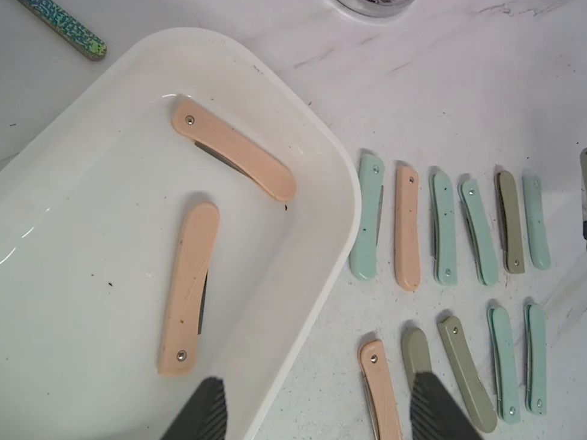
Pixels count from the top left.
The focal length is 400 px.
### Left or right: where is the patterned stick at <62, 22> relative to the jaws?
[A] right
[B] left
B

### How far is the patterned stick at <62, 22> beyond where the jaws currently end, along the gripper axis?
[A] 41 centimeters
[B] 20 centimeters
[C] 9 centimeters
B

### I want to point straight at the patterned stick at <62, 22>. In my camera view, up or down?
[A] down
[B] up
B

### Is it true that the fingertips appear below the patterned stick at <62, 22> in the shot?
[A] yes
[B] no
A

